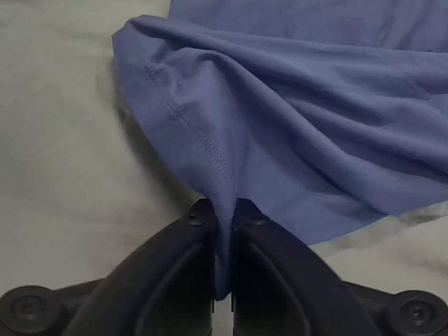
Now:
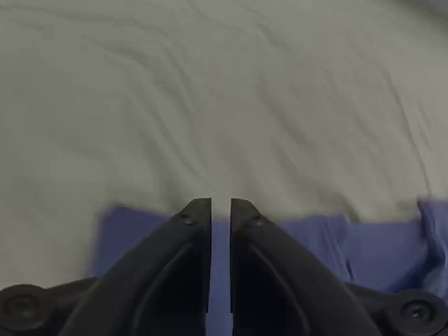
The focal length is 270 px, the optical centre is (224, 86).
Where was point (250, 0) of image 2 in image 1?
out of view
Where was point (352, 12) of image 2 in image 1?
out of view
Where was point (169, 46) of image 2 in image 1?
[157, 10]
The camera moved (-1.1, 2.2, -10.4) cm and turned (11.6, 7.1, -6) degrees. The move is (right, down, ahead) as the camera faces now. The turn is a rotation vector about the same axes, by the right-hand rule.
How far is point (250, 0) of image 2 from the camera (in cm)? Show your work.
Same point in image 1: out of view, so can't triangulate
Depth by eye ≈ 43.6 cm
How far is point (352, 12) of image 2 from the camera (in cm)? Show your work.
Same point in image 1: out of view, so can't triangulate
Depth by eye ≈ 51.0 cm
